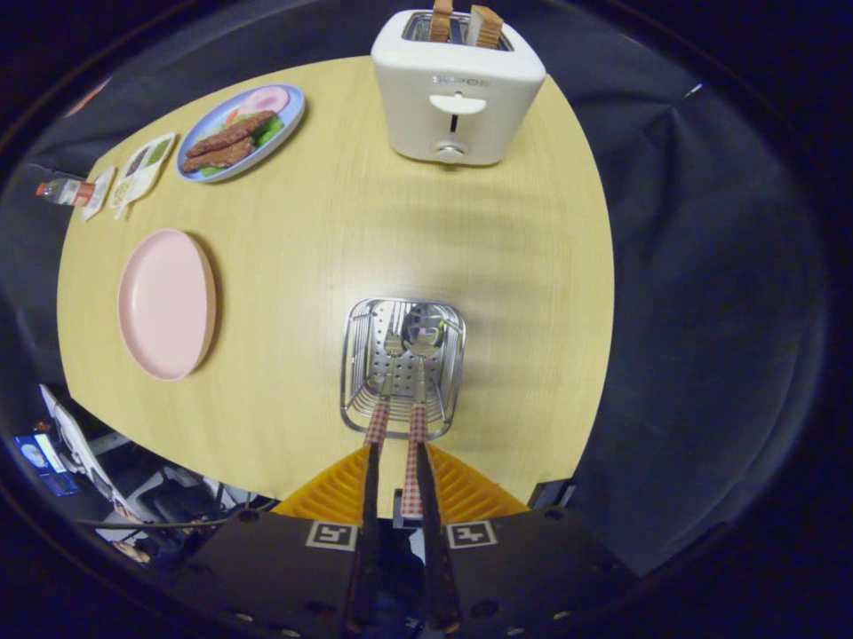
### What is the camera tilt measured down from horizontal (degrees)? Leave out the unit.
86

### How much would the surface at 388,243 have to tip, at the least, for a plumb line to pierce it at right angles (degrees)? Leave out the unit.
0

